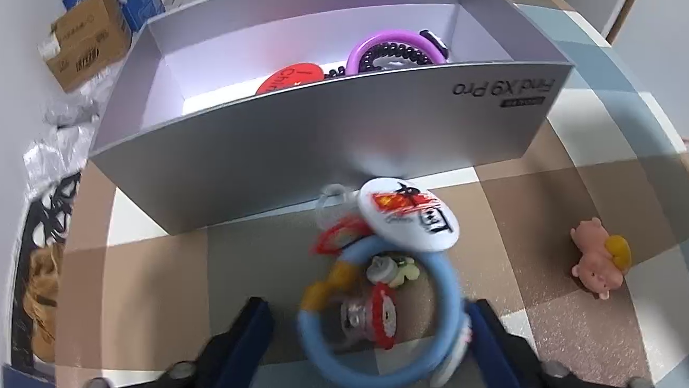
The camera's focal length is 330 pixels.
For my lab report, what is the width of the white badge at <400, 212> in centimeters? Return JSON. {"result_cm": 4.0}
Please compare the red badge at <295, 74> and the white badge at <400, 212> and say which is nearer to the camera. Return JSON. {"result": "white badge"}
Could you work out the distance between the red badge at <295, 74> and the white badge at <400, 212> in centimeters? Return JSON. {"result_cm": 10.3}
